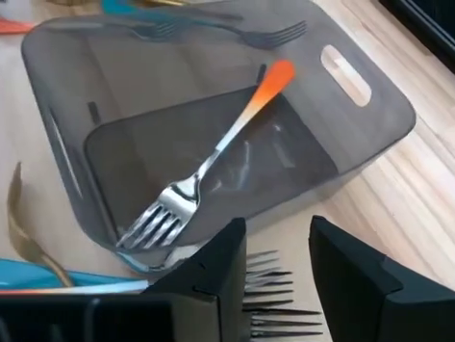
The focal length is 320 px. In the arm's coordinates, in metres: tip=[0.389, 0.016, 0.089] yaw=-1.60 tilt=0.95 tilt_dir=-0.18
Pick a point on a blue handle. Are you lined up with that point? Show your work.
Blue handle: pixel (2, 274)
Spot straight below the gripper: (234, 293)
Offset right in the image ≈ -0.129 m
Offset up in the image ≈ 0.002 m
Image right, in the arm's axes = (cos(yaw), sin(yaw)) = (cos(-1.60), sin(-1.60)) = (-0.029, -1.000)
Image up, in the arm's axes = (-sin(yaw), cos(yaw)) = (1.000, -0.029)
Move = offset right × image right + offset up × image up = -0.129 × (-0.029, -1.000) + 0.002 × (1.000, -0.029) = (0.006, 0.129) m
New position = tip + move = (0.389, 0.016) + (0.006, 0.129) = (0.395, 0.145) m
Distance to move = √(0.006² + 0.129²) = 0.129 m
Lined up (within 0.02 m)? 0.129 ≥ 0.02, so no
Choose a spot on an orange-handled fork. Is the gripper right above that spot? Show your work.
Orange-handled fork: pixel (156, 227)
Spot straight below the gripper: (234, 293)
Offset right in the image ≈ -0.053 m
Offset up in the image ≈ 0.037 m
Image right, in the arm's axes = (cos(yaw), sin(yaw)) = (cos(-1.60), sin(-1.60)) = (-0.029, -1.000)
Image up, in the arm's axes = (-sin(yaw), cos(yaw)) = (1.000, -0.029)
Move = offset right × image right + offset up × image up = -0.053 × (-0.029, -1.000) + 0.037 × (1.000, -0.029) = (0.039, 0.052) m
New position = tip + move = (0.389, 0.016) + (0.039, 0.052) = (0.428, 0.068) m
Distance to move = √(0.039² + 0.052²) = 0.065 m
Lined up (within 0.02 m)? 0.065 ≥ 0.02, so no
